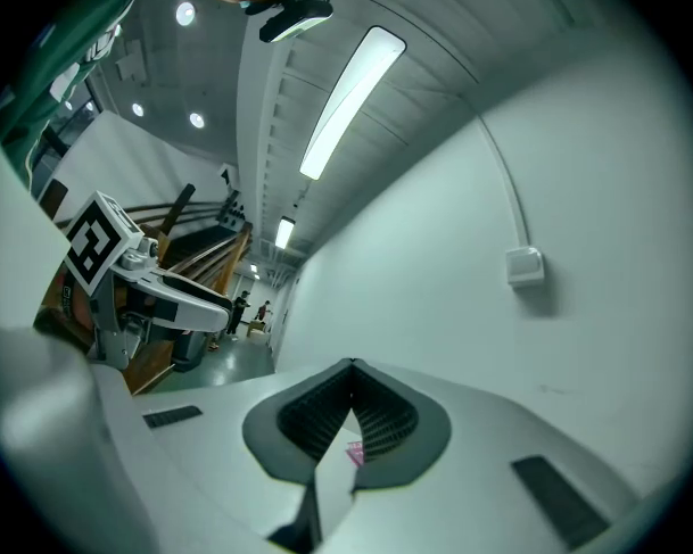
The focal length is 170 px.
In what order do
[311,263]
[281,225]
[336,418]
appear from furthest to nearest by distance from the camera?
[311,263] → [281,225] → [336,418]

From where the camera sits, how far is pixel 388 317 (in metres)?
0.73

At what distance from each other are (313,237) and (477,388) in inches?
125.58

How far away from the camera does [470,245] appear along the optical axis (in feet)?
1.55

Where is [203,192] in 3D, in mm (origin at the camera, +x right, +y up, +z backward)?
(-3087, 1804, -2855)

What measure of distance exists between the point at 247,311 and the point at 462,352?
4.36 meters

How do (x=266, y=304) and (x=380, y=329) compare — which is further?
(x=266, y=304)

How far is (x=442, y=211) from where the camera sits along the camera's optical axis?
631mm

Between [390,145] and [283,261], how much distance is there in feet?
10.62

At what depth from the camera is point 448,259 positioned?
1.768 feet

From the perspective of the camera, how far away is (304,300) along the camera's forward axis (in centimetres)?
244.7

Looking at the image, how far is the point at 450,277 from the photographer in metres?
0.52

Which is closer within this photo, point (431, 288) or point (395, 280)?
point (431, 288)

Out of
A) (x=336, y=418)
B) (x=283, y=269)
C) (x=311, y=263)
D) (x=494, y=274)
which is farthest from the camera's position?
(x=283, y=269)

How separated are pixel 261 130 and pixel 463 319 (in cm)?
185.7

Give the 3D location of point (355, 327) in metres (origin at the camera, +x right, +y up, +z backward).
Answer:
(0.052, -0.289, -0.963)

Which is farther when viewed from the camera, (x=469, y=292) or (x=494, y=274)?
(x=469, y=292)

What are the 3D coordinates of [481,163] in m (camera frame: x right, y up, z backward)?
(0.520, 0.443, -0.482)

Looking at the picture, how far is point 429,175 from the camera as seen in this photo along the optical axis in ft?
2.53

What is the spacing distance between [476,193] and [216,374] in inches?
120.38

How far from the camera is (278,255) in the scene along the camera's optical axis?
373.3cm

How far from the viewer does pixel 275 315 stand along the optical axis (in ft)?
12.58

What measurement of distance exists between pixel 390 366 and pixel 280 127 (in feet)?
6.41
